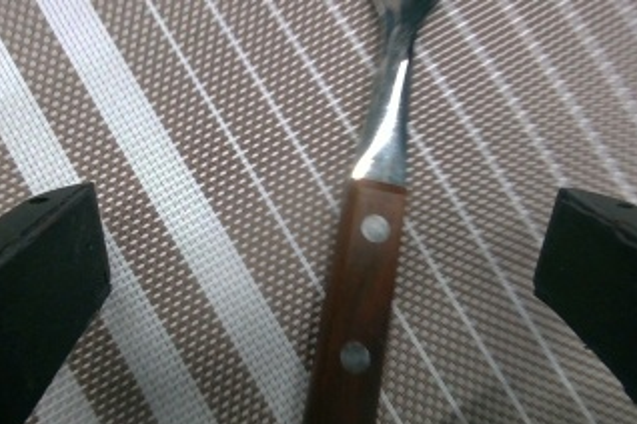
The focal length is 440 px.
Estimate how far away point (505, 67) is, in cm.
10.6
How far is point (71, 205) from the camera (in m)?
0.071
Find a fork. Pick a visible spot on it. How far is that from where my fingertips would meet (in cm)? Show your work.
Where the fingertips would meet: pixel (311, 221), depth ≈ 10.8 cm
Fork: pixel (359, 331), depth ≈ 8.0 cm
Forward = object depth - fingertip depth = 8.0 - 10.8 = -2.8 cm
Right of the fingertips ≈ 0.8 cm
Down from the fingertips ≈ 2.1 cm
Total distance = √(forward² + right² + down²) = √((-2.8)² + 0.8² + 2.1²) = 3.6 cm
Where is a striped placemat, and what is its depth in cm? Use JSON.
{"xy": [167, 151], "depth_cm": 9.9}
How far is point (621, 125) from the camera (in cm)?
10.6
